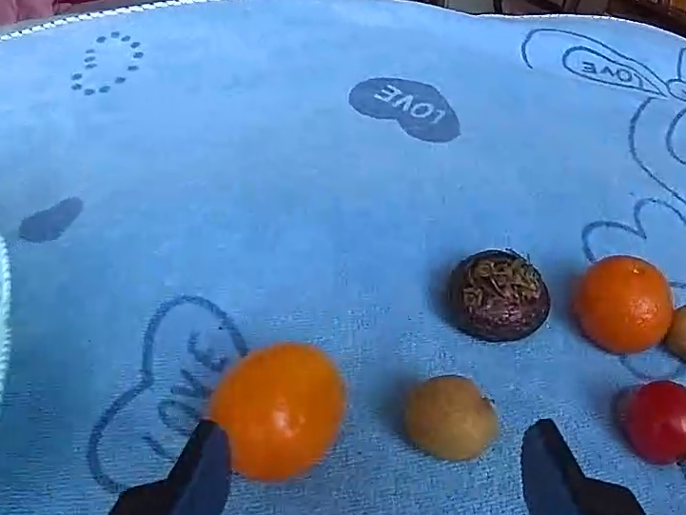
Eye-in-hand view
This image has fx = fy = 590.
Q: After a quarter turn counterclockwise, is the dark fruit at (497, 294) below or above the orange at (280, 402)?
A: above
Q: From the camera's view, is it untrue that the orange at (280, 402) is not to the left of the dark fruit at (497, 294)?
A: yes
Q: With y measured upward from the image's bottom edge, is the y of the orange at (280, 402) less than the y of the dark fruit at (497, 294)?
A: yes
